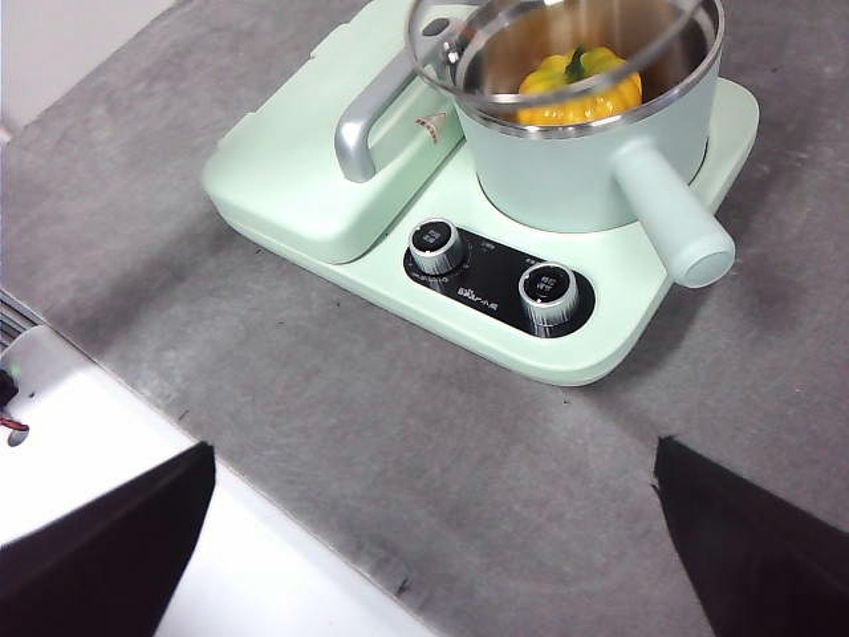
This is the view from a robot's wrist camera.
Left/right offset of the mint-green cylindrical steamer pot located at [608, 173] with respect to the end effector? Use cm. right 9.7
How far forward must the end effector still travel before its fingertips draw even with the mint-green cylindrical steamer pot located at [608, 173]? Use cm. Leave out the unit. 23.8
